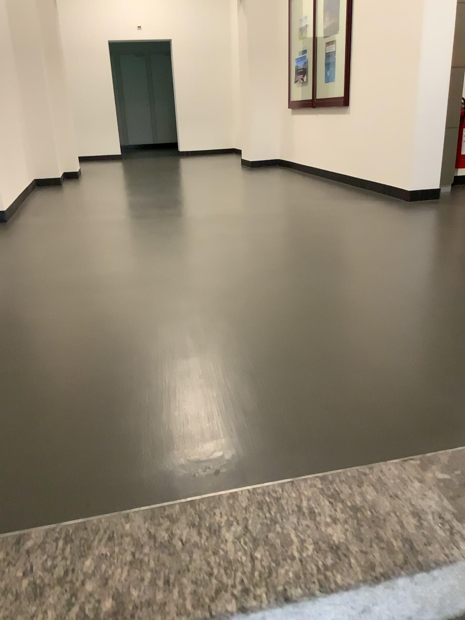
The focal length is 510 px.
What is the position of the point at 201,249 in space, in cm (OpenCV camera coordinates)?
(-19, -34, 328)

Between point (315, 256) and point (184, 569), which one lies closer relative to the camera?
point (184, 569)

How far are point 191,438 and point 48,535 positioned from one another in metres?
0.43

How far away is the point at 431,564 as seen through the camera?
989 mm

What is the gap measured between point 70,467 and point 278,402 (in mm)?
610

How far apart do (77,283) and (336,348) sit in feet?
5.03

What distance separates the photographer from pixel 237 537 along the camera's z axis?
3.44ft

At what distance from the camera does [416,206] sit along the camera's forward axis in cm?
434

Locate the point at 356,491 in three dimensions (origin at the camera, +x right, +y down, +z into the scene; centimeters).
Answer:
(28, 43, 116)

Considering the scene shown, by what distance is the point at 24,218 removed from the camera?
179 inches

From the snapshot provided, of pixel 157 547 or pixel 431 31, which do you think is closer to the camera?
pixel 157 547

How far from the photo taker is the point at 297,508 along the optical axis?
1.12 meters

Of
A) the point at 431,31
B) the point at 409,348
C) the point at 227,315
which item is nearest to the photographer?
the point at 409,348

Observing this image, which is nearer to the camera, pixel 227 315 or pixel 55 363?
pixel 55 363

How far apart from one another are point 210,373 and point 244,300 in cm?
72

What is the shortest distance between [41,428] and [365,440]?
895 mm

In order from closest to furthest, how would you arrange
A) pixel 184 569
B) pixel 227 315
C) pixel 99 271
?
1. pixel 184 569
2. pixel 227 315
3. pixel 99 271

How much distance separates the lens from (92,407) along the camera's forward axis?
1.55 metres

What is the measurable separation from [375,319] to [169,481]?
3.93 feet

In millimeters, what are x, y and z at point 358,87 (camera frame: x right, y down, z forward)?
(1195, -2033, 4832)

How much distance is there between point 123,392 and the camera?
1624mm

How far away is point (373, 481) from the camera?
1.19 meters

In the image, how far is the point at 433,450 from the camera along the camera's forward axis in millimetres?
1295
